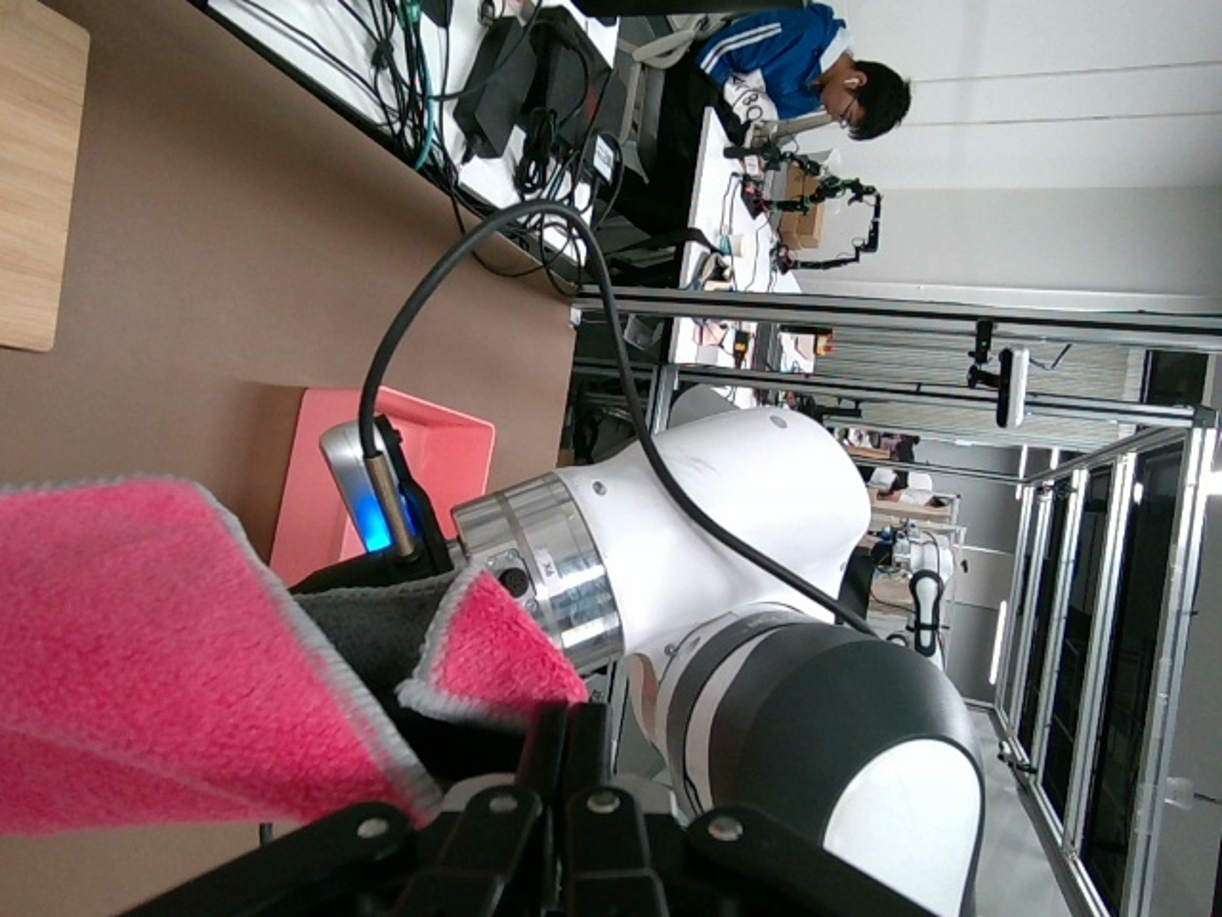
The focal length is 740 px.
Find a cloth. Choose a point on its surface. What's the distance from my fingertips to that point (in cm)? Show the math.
Where the fingertips would meet: pixel (570, 746), depth: about 16.4 cm
Cloth: pixel (172, 652), depth: about 14.8 cm
Forward = object depth - fingertip depth = 14.8 - 16.4 = -1.6 cm
Right of the fingertips: about -7.9 cm
Down from the fingertips: about -2.5 cm
Straight-line distance = sqrt(forward^2 + right^2 + down^2) = sqrt((-1.6)^2 + (-7.9)^2 + (-2.5)^2) = 8.4 cm
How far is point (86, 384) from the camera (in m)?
0.601
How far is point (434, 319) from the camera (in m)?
1.022
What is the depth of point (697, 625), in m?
0.324
